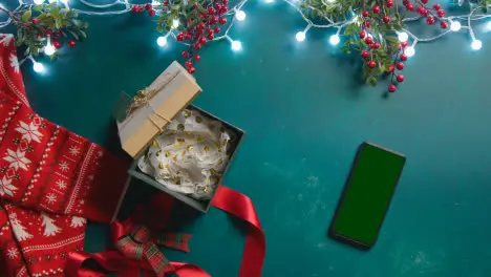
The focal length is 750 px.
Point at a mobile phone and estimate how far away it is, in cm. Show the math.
Pixel: (366, 195)
Endpoints: (348, 242), (384, 148)
Size in the image = √((384 - 348)² + (242 - 148)²) = 101 px
Physical size ≈ 15.5 cm
Depth = focal length · physical size / size in the image = 750 · 15.5 / 101 = 115.1 cm
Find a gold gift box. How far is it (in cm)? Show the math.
Pixel: (154, 108)
Endpoints: (121, 144), (188, 73)
Size in the image = √((188 - 121)² + (144 - 73)²) = 98 px
Physical size ≈ 13.3 cm
Depth = focal length · physical size / size in the image = 750 · 13.3 / 98 = 101.8 cm
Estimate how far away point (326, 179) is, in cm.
116.2
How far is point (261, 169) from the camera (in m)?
1.160
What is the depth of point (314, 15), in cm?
114.5
